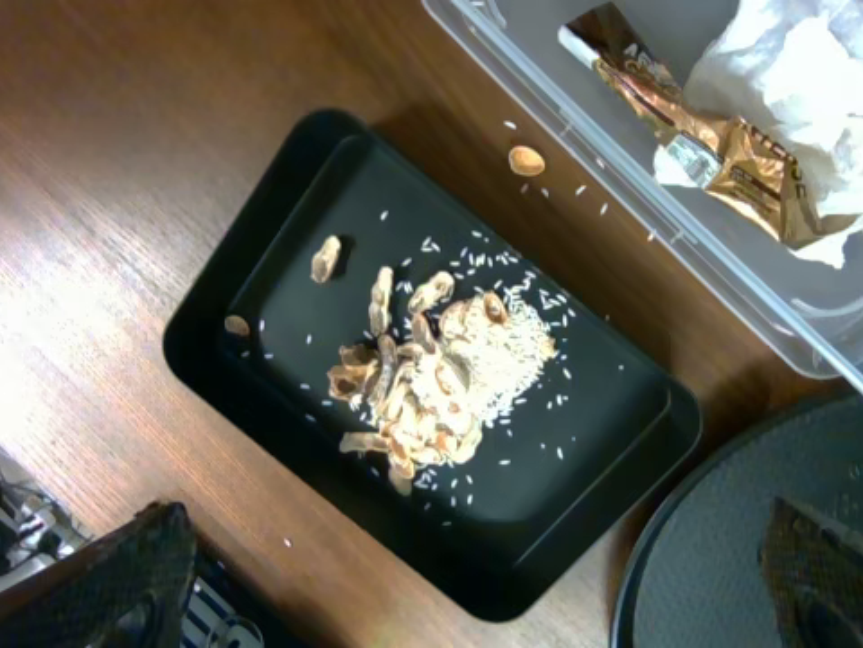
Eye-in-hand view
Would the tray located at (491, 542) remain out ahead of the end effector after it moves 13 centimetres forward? yes
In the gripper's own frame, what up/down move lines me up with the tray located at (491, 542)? 22.3 centimetres down
